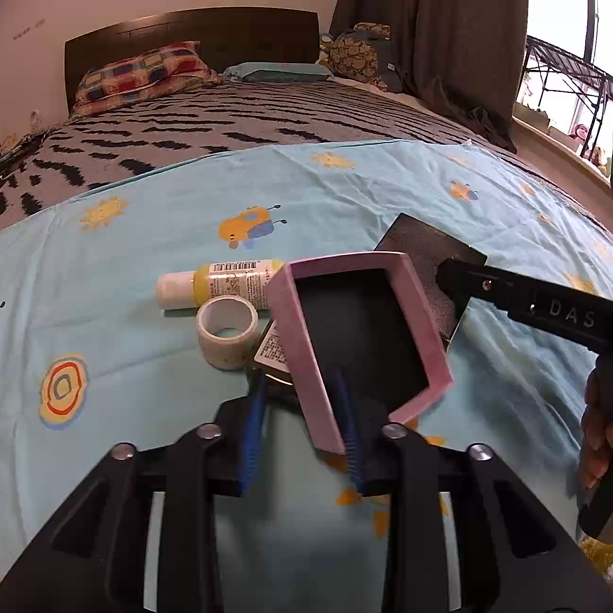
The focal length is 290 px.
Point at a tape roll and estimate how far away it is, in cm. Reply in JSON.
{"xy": [222, 311], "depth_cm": 15.5}
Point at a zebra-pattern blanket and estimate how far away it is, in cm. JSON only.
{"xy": [122, 143], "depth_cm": 46.5}
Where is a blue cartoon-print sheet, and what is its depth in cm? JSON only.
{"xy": [54, 356], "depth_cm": 14.0}
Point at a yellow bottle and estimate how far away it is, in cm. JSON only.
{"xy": [178, 290], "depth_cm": 16.5}
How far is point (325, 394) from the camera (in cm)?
10.1
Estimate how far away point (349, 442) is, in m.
0.08
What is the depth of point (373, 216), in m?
0.25
